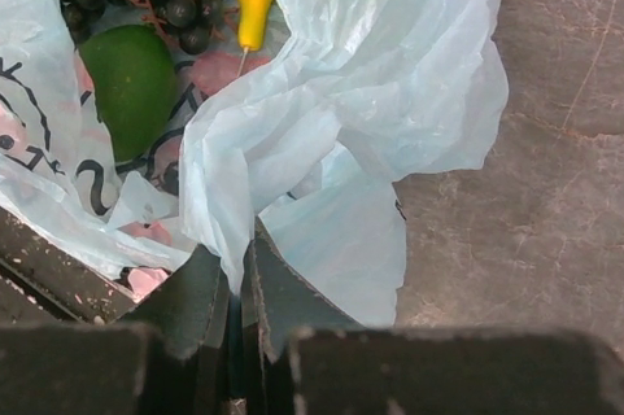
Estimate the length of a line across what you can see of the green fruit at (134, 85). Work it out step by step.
True size ≈ 7.1 cm
Edge pixels: (117, 27), (152, 144)
Size in pixels = √((152 − 117)² + (144 − 27)²) = 122 px
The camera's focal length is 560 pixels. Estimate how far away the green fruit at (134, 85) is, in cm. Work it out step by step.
Depth = focal length × true size ÷ size in pixels = 560 × 7.1 ÷ 122 = 32.6 cm
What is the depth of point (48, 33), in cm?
25.0
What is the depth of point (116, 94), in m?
0.315
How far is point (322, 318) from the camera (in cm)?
8.1
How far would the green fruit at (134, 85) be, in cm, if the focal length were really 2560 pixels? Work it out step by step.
Depth = focal length × true size ÷ size in pixels = 2560 × 7.1 ÷ 122 = 149.0 cm
